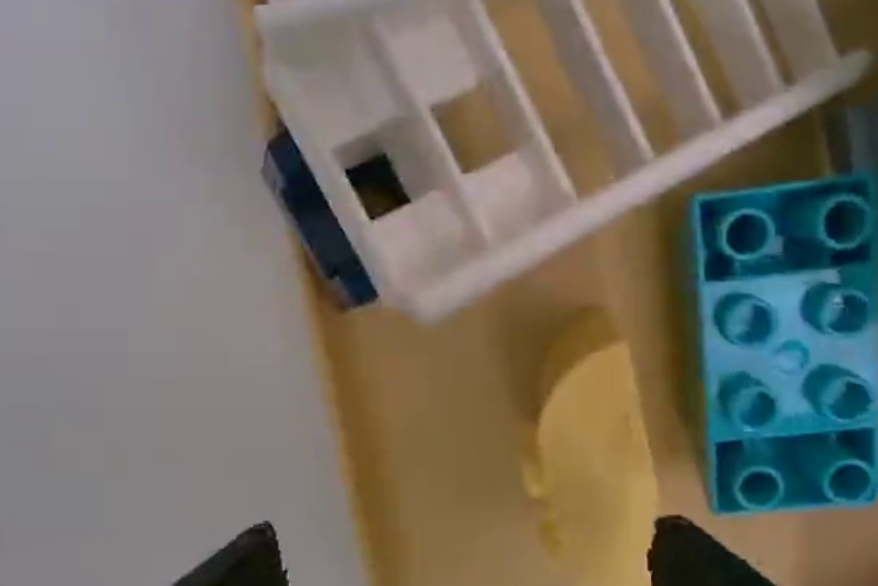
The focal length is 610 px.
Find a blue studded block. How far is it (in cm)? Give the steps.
Position in the image: (790, 345)
Edges: (782, 184), (801, 508)
Size in the image = √((801 − 782)² + (508 − 184)²) = 325 px
Actual size ≈ 6.5 cm
Depth = focal length × actual size / size in the image = 610 × 6.5 / 325 = 12.2 cm
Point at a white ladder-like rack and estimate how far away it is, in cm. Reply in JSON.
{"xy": [521, 191], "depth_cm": 9.3}
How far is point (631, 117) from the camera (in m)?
0.097
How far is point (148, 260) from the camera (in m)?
0.153
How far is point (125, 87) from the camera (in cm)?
14.4
